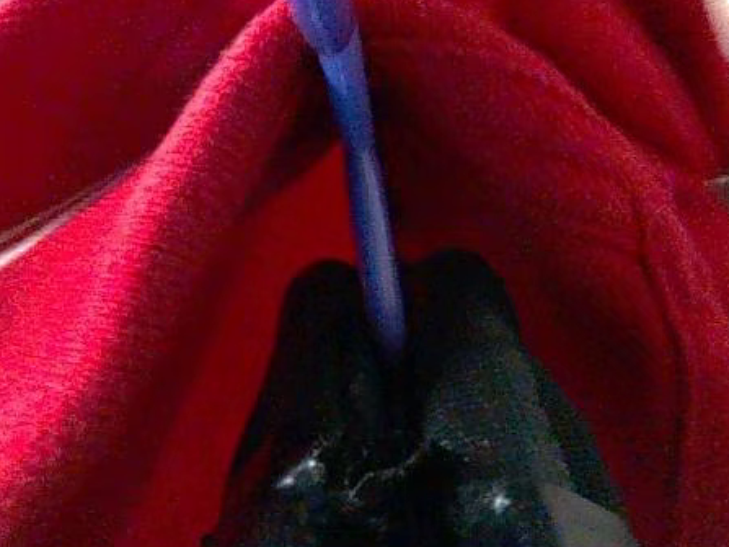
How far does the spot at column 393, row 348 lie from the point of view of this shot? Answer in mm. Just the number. 73
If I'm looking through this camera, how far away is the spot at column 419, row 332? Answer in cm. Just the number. 7.3
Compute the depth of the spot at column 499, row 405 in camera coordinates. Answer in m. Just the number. 0.062
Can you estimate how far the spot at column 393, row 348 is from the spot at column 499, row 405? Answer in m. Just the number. 0.015
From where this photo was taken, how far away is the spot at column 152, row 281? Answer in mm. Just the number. 64
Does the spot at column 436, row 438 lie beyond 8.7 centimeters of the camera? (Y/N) N
